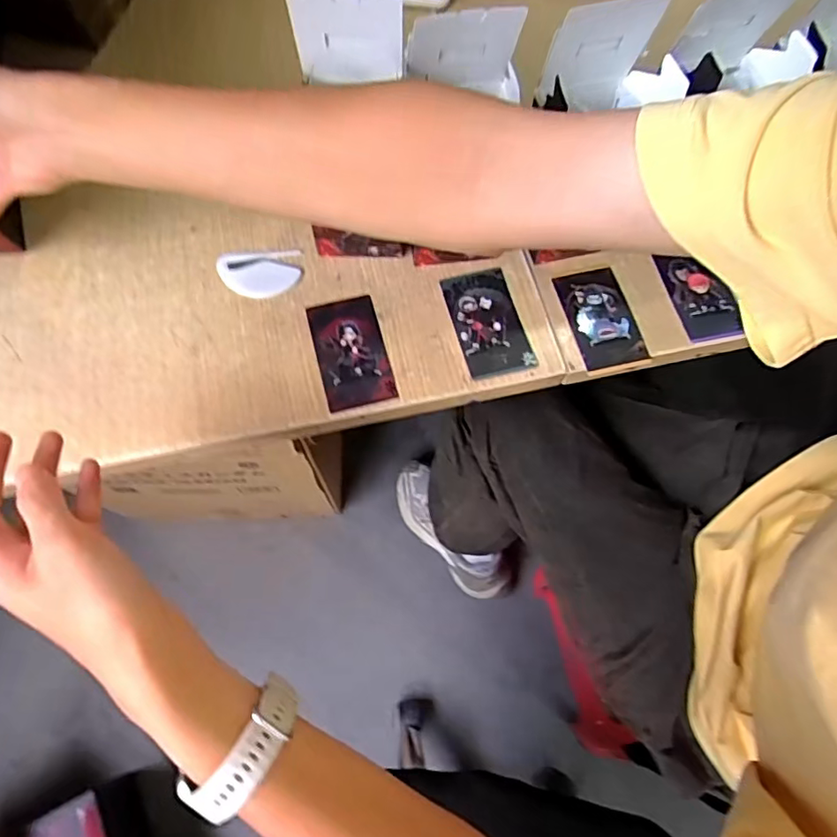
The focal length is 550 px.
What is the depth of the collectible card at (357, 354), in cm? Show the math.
Edge pixels: (338, 301), (364, 406)
Physical size ≈ 9.3 cm
Apparent size = √((364 - 338)² + (406 - 301)²) = 108 px
Distance = focal length × physical size / apparent size = 550 × 9.3 / 108 = 47.4 cm
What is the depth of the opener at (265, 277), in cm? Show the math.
Edge pixels: (219, 277), (304, 272)
Physical size ≈ 7.7 cm
Apparent size = √((304 - 219)² + (277 - 272)²) = 85 px
Distance = focal length × physical size / apparent size = 550 × 7.7 / 85 = 49.8 cm
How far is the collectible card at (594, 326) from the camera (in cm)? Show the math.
Edge pixels: (581, 272), (619, 366)
Physical size ≈ 9.0 cm
Apparent size = √((619 - 581)² + (366 - 272)²) = 101 px
Distance = focal length × physical size / apparent size = 550 × 9.0 / 101 = 49.0 cm
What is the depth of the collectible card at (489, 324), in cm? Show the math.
Edge pixels: (470, 274), (505, 374)
Physical size ≈ 9.3 cm
Apparent size = √((505 - 470)² + (374 - 274)²) = 106 px
Distance = focal length × physical size / apparent size = 550 × 9.3 / 106 = 48.3 cm
